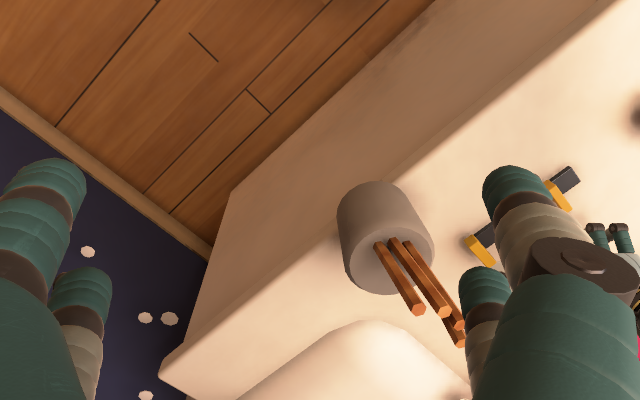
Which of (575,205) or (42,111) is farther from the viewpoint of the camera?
(42,111)

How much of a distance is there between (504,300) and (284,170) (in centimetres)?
108.4

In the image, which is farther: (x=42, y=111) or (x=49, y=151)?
(x=42, y=111)

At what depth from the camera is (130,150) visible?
4.710ft

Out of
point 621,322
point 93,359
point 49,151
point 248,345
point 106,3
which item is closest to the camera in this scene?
point 621,322

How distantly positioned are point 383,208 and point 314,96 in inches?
36.80

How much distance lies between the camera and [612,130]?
23.75 inches

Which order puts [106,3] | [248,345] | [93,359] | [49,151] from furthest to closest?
1. [106,3]
2. [49,151]
3. [248,345]
4. [93,359]

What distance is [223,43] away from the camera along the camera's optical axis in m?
1.294

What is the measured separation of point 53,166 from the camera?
106mm

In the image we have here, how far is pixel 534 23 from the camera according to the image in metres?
0.689

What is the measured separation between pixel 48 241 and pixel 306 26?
1330 mm

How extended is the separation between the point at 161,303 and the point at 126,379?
0.243 metres

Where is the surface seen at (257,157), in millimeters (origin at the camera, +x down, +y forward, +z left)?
(-156, 1476, 230)

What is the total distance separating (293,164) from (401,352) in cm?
61.0

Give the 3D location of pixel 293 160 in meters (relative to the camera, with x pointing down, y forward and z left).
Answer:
(-0.117, 1.190, 0.079)

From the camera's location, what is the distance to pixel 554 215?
90 mm

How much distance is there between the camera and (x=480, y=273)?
13.3 centimetres

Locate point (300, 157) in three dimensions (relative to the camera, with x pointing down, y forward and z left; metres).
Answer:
(-0.123, 1.159, 0.056)

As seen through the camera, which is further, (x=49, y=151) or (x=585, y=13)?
(x=49, y=151)

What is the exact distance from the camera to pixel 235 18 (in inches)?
49.71

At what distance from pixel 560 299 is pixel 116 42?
1483mm

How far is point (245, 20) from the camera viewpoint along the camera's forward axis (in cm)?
126.7
